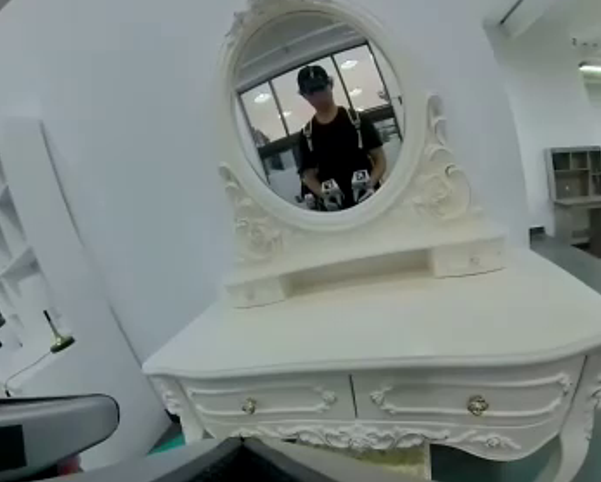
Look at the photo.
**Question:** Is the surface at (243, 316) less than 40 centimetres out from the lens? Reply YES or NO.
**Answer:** NO

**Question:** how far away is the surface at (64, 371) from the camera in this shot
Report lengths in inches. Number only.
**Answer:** 28.8

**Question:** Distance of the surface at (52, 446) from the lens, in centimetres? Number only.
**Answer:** 5.8

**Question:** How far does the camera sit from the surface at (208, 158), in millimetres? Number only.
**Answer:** 786

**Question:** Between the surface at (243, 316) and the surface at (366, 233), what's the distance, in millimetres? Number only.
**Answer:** 390

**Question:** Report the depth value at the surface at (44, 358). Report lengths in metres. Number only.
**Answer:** 0.737

